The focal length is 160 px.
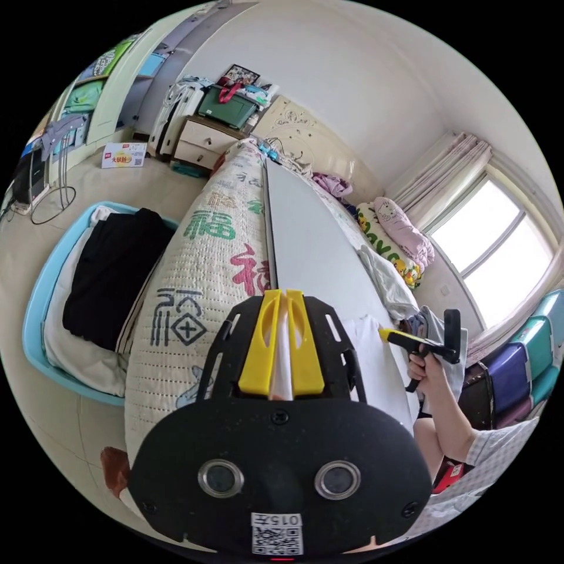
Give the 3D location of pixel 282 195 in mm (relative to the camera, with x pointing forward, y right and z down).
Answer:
(701, -4, -425)

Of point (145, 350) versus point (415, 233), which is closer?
point (145, 350)

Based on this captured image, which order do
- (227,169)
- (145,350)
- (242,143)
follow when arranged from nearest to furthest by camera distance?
(145,350) → (227,169) → (242,143)

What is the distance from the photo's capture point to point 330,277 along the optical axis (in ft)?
1.55

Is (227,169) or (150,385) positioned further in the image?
(227,169)

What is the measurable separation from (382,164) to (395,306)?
9.541ft

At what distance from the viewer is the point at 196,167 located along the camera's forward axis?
1.35m

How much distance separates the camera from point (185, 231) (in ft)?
1.01

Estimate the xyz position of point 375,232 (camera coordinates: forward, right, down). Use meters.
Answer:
(1.741, 1.107, -0.651)

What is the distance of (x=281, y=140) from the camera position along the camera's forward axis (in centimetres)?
165.5

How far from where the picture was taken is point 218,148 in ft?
4.04

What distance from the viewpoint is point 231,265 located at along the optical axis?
0.977ft

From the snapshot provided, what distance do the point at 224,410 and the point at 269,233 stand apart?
0.44 metres

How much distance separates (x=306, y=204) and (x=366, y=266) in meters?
0.48

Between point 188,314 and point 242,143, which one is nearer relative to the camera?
point 188,314

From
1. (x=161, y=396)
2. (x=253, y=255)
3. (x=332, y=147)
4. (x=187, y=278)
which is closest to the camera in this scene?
(x=161, y=396)

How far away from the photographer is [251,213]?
479 millimetres

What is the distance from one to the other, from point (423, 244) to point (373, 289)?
1.32 meters

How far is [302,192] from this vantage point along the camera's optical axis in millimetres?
1004

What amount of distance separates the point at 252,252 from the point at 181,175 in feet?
5.90

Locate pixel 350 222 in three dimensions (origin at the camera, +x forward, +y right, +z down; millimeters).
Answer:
(1572, 701, -673)

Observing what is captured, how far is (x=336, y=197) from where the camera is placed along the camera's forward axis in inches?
84.00

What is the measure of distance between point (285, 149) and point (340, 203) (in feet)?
3.45
